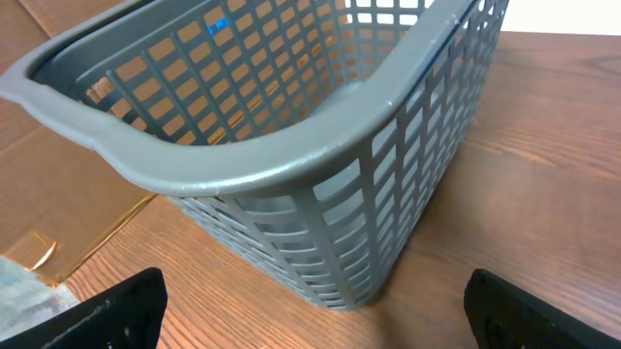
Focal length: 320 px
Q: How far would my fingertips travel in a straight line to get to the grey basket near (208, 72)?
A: ~33.5 cm
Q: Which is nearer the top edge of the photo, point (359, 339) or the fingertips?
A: the fingertips
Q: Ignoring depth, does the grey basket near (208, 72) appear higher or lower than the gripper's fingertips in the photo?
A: higher
